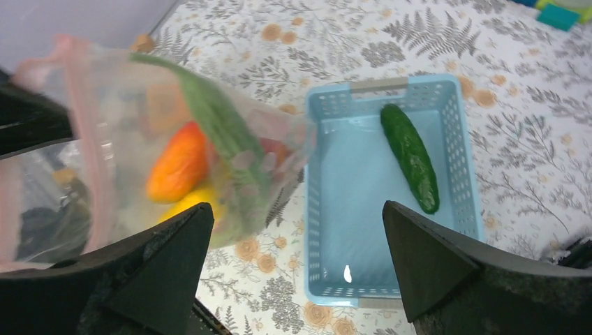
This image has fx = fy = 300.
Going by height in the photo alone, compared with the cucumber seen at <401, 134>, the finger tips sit lower.
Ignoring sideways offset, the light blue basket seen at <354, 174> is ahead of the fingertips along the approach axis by 22.2 centimeters.
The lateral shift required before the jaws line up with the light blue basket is 8.8 centimeters to the right.
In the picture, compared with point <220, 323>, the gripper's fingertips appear higher.
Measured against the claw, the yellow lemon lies left.
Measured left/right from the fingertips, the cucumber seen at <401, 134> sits 14.9 centimeters to the right.
